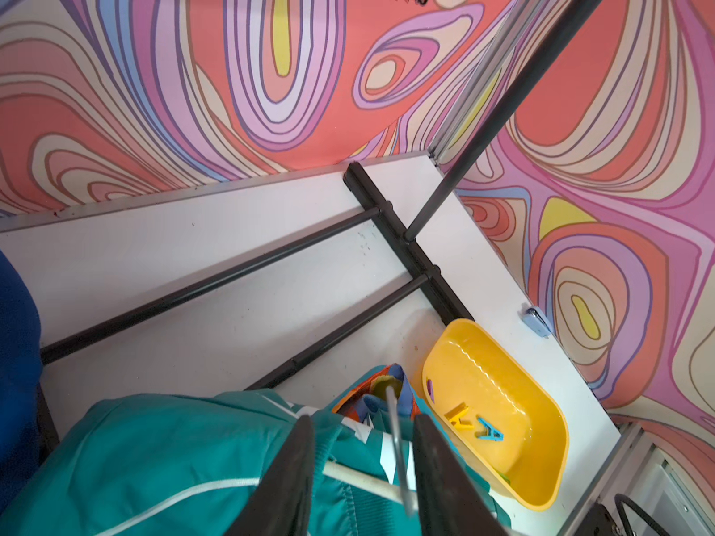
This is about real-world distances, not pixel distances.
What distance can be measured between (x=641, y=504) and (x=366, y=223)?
0.68 metres

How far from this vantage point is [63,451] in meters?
0.20

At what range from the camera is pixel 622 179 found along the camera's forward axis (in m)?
0.52

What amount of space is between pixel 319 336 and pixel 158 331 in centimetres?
21.9

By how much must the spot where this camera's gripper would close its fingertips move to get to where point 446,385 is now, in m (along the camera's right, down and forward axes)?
(0.147, 0.135, 0.406)

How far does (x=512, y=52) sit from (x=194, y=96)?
24.31 inches

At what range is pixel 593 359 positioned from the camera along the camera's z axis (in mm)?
640

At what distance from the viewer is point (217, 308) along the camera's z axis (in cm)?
44.7

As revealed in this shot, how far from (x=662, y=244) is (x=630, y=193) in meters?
0.09

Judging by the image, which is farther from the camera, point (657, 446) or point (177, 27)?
point (657, 446)

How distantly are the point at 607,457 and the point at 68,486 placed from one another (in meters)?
0.76

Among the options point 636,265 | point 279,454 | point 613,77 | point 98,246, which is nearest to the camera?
point 279,454

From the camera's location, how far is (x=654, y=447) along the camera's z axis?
584mm

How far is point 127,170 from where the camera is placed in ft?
1.54

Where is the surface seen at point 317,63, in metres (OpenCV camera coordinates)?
(-0.065, -0.311, 0.484)

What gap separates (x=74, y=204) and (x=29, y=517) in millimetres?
442

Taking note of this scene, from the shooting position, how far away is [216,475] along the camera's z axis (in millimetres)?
182

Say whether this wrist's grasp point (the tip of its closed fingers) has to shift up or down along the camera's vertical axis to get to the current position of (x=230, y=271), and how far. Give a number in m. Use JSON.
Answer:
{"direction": "up", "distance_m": 0.045}

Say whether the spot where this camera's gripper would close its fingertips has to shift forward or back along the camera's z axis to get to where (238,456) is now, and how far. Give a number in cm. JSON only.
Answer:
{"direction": "forward", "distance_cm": 8.7}

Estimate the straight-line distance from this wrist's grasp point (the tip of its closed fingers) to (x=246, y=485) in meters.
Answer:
0.13

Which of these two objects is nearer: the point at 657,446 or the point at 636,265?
the point at 636,265

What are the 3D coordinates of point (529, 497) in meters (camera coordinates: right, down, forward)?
(0.241, 0.300, 0.418)

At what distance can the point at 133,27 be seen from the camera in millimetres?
343

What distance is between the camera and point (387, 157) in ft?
2.48

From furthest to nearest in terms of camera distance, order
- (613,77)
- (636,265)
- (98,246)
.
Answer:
(636,265) > (613,77) > (98,246)

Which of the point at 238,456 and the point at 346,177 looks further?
the point at 346,177

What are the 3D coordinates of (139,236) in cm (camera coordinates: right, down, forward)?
(-33.1, -4.5, 46.1)
